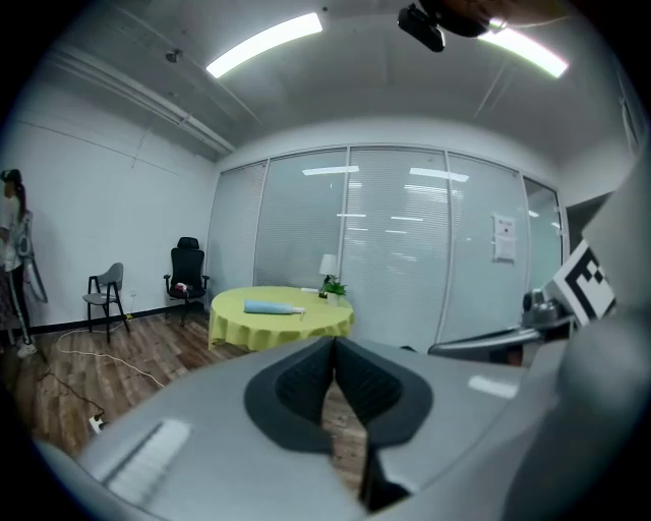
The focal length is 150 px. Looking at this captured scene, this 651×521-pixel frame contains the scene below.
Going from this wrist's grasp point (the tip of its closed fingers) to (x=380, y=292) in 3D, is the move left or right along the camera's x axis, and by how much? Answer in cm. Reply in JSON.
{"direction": "right", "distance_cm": 50.0}

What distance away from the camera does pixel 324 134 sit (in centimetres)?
161.0

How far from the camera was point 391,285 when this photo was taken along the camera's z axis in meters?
1.399

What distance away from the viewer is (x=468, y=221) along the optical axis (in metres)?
1.196

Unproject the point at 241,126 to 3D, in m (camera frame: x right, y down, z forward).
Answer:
(-1.566, -2.409, 2.023)

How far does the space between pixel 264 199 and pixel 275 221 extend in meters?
0.356

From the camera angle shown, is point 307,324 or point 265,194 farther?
point 265,194

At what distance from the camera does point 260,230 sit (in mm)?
1803

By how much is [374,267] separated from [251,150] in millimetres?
2452

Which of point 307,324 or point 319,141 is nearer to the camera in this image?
point 307,324

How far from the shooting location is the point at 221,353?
4.028 ft

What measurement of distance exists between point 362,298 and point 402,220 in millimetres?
862

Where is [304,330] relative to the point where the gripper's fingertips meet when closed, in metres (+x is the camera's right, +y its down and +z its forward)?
(-0.117, 0.270, 0.553)

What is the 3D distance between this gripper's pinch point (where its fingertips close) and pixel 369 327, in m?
1.524

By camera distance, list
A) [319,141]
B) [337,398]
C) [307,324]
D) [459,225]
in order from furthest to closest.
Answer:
[319,141] > [459,225] > [337,398] > [307,324]

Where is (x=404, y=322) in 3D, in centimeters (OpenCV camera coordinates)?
(74.1, 60.9, 135.1)

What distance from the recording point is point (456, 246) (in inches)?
48.47

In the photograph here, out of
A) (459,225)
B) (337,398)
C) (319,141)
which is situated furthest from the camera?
(319,141)

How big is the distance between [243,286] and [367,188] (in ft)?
6.273

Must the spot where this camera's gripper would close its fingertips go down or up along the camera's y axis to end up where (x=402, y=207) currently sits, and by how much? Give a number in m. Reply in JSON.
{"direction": "up", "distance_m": 0.575}

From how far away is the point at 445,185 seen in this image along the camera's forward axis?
1.261m

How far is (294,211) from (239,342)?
1.437 m

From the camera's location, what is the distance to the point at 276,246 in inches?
68.28

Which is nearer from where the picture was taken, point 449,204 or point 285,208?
point 449,204

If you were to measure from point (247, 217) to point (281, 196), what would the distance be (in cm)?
55.9

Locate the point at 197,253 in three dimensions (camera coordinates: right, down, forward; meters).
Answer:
(-2.045, -0.095, 1.978)

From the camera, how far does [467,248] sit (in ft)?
3.934
